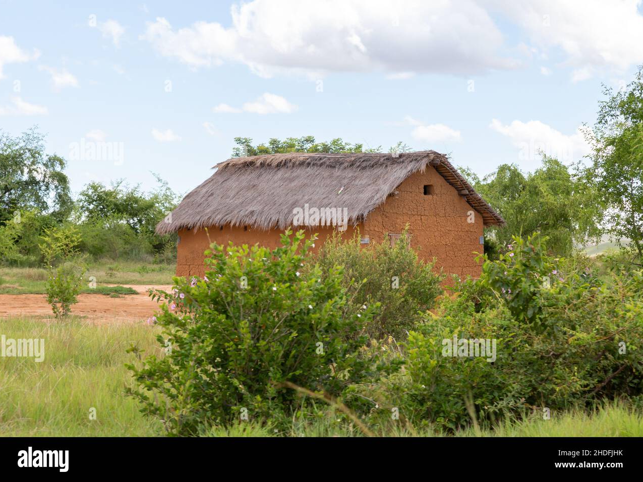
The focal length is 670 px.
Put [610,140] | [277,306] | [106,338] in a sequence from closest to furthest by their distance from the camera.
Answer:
[277,306] → [106,338] → [610,140]

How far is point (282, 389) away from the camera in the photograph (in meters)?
4.44

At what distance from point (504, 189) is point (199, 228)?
42.4 feet

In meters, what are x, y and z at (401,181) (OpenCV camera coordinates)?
(1.63, -1.22, 13.72)

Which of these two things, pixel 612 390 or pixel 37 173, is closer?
pixel 612 390

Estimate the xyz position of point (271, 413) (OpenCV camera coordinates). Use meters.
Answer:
(-0.31, 1.08, 4.20)

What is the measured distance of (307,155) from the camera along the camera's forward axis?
16874 mm

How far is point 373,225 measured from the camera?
13.4m

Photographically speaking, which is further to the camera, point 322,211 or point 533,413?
point 322,211

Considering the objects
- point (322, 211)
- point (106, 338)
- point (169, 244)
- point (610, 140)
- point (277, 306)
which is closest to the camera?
point (277, 306)

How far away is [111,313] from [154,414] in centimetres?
1043

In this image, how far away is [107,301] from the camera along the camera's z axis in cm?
1694

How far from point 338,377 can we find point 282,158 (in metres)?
12.9

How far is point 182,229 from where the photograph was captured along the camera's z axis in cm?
1670

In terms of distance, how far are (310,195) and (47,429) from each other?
10.8m

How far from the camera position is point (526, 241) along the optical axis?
4.93m

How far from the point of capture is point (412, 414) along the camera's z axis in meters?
4.61

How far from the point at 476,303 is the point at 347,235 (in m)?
7.15

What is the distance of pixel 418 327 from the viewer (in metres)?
5.81

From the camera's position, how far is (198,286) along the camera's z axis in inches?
172

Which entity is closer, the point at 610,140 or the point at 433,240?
the point at 433,240

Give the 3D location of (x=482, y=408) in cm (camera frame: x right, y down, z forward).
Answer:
(111, 115, 461)

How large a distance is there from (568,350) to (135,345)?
4.55 metres
